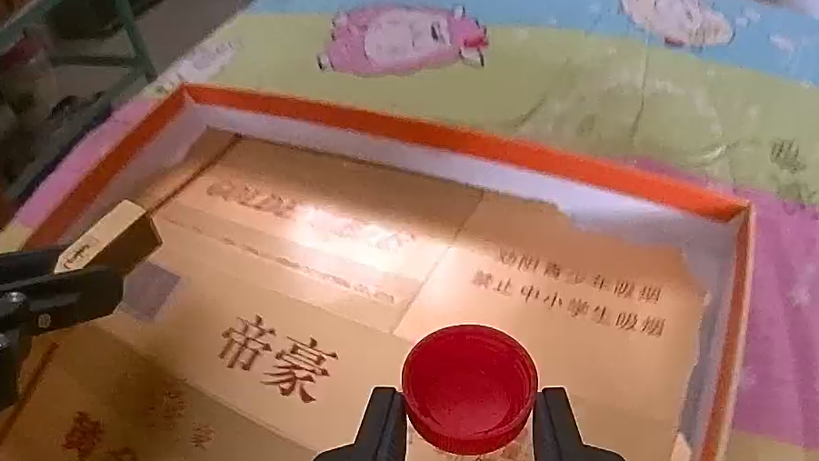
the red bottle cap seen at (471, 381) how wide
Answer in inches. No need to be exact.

1 in or so.

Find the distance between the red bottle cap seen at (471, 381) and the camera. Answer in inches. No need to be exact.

Roughly 5 in from the viewpoint.

